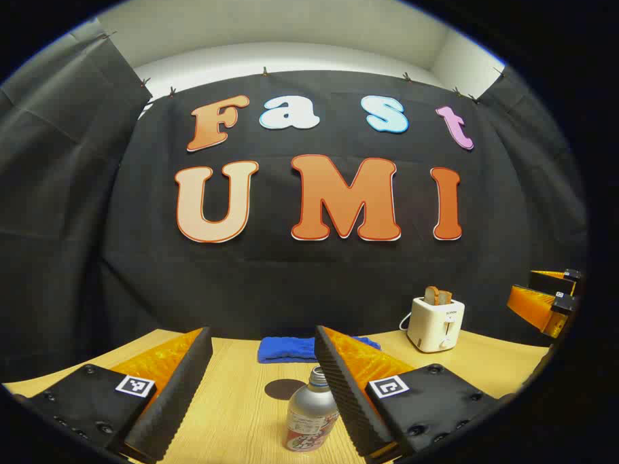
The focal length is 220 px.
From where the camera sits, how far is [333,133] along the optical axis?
73.2cm

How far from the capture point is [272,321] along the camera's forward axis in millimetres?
628

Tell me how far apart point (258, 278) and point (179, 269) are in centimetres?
27.2

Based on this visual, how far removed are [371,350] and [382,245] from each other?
63.5cm

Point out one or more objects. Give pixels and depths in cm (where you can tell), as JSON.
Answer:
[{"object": "water bottle", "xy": [311, 413]}, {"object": "dark coaster", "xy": [283, 388], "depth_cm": 36.1}, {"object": "wooden table", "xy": [240, 426]}]

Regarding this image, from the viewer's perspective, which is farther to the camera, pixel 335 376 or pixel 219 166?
pixel 219 166

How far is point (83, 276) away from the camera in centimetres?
44.0

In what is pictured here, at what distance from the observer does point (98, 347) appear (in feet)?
1.357

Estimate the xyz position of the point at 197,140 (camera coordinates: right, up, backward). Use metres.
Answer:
(-0.410, 0.411, -0.690)

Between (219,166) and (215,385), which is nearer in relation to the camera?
(215,385)

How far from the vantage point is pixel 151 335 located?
1.664 ft

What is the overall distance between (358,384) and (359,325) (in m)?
0.692

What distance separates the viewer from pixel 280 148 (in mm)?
704

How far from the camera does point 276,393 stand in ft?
1.115

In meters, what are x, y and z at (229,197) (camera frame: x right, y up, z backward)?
(-0.255, 0.130, -0.660)

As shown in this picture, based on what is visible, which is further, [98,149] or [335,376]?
[98,149]

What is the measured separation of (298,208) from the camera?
67.4cm

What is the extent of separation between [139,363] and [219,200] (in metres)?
0.667
